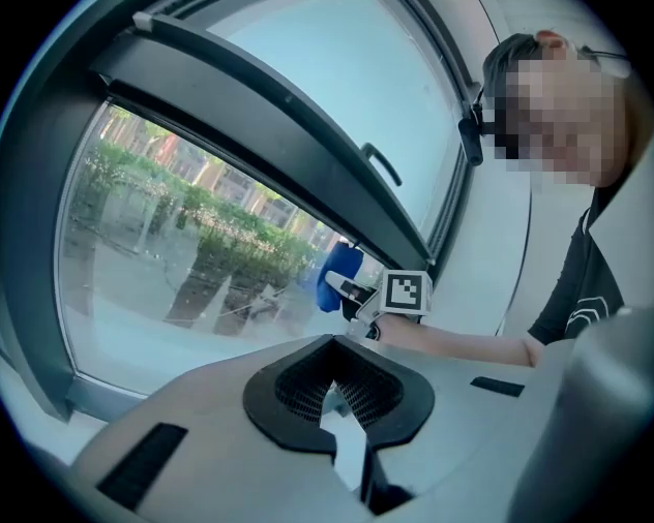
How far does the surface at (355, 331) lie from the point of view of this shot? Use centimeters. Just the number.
25.1
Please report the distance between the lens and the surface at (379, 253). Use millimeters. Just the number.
380
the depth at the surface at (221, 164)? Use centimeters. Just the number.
20.1
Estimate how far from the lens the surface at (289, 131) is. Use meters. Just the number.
0.156
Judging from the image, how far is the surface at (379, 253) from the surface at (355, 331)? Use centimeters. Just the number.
20.7
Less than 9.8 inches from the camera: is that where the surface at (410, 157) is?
nope
